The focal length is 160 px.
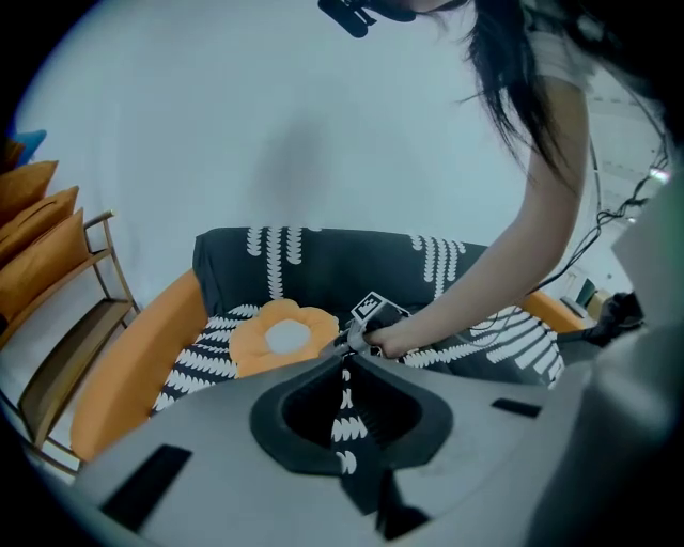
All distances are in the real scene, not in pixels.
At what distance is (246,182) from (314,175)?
0.755ft

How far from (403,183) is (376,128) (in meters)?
0.218

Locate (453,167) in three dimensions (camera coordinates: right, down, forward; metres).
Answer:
(0.469, -0.456, 0.530)

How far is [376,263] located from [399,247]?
11.1cm

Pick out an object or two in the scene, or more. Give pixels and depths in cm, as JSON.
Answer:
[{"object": "flower pillow", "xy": [279, 337], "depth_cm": 39.5}]

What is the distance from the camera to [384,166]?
500 millimetres

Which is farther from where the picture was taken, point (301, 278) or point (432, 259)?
point (432, 259)

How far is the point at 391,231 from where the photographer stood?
0.616 m

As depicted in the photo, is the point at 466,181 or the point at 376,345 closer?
the point at 376,345

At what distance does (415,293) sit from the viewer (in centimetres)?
63.3

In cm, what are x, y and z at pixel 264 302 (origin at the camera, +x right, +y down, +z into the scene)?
(-27.3, 10.0, 52.3)

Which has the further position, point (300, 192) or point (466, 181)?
point (466, 181)

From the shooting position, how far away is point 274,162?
0.435 meters

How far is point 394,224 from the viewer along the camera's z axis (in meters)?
0.608

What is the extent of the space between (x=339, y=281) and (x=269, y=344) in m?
0.300

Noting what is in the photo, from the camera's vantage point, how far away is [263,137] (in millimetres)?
388

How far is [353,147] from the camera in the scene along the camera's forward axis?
457mm

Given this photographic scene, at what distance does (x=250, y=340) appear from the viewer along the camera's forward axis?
36.4 cm
